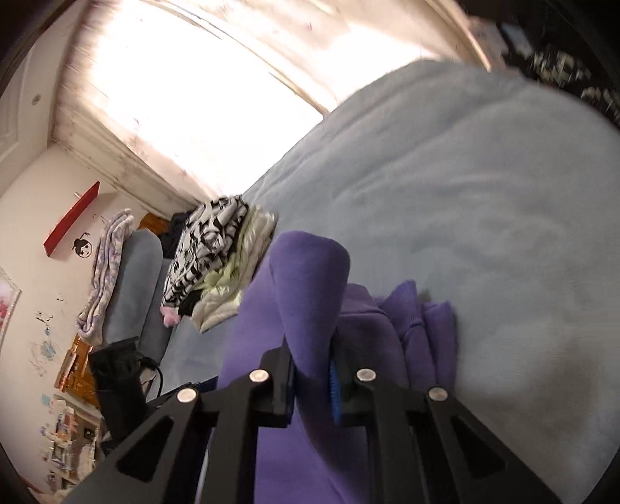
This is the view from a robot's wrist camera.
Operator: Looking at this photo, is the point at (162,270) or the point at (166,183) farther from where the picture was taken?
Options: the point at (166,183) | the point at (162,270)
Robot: the point at (166,183)
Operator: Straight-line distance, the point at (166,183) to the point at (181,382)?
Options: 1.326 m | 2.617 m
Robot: 1.326 m
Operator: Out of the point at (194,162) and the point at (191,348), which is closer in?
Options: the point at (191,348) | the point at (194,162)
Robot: the point at (191,348)
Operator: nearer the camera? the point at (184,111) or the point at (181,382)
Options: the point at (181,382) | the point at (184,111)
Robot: the point at (181,382)
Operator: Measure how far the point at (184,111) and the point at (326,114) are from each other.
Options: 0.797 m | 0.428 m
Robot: 0.797 m
